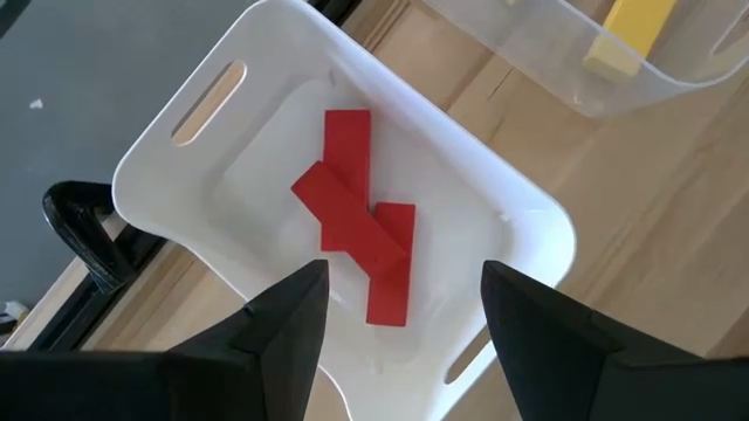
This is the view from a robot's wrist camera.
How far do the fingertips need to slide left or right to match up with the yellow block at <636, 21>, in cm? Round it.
Right by 15 centimetres.
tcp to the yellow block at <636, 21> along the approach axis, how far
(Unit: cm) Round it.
16 centimetres.
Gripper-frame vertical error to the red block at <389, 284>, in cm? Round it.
Down by 7 centimetres.
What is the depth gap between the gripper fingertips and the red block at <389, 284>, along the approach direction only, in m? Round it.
0.11 metres.
